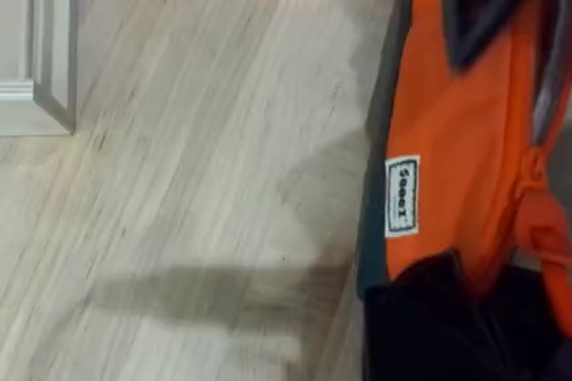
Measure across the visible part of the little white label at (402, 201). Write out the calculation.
Real size ≈ 3.3 cm
Opposite edges: (402, 156), (402, 235)
Size in the image = 235 - 156 = 79 px
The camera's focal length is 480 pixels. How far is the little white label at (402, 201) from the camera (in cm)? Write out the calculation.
Depth = focal length × real size / size in the image = 480 × 3.3 / 79 = 20.1 cm
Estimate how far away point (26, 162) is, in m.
0.25
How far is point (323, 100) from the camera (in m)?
0.27
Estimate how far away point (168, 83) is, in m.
0.26
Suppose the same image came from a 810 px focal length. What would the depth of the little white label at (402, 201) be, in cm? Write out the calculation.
Depth = focal length × real size / size in the image = 810 × 3.3 / 79 = 33.8 cm
